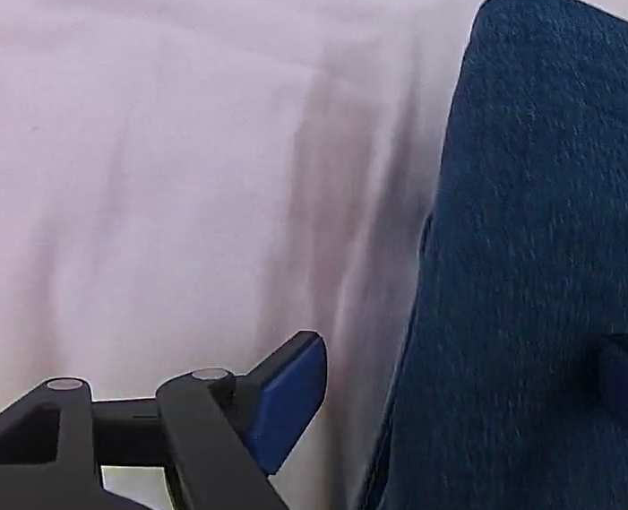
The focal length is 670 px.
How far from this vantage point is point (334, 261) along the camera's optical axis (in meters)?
0.19

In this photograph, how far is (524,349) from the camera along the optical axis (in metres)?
0.14

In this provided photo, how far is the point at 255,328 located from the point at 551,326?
7.7 cm

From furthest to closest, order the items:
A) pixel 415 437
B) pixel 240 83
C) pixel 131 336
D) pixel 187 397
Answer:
pixel 240 83
pixel 131 336
pixel 415 437
pixel 187 397

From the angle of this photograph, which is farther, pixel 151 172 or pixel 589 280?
pixel 151 172

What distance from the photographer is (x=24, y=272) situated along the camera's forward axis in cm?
16.1

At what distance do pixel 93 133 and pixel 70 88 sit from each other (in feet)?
0.05

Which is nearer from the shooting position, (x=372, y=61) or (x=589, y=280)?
(x=589, y=280)

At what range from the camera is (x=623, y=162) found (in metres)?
0.15

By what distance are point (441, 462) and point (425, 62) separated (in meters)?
0.14

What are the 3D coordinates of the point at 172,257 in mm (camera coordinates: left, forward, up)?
(38, 175, -1)

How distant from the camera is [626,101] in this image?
0.493 feet

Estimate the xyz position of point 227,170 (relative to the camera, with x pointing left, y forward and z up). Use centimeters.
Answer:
(2.5, 18.7, 2.3)

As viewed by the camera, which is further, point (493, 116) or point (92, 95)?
point (92, 95)

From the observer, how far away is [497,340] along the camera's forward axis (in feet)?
0.45

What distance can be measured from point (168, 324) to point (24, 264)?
0.134 ft

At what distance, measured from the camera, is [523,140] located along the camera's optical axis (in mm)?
145

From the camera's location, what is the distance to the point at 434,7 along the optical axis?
0.748 feet

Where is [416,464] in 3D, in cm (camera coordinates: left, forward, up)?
(-2.0, 13.4, -4.4)

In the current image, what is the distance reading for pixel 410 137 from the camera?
0.21 metres

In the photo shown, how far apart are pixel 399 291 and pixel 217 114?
0.07m

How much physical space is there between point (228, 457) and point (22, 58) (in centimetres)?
14.4

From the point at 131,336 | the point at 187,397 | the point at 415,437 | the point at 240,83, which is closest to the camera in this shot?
the point at 187,397
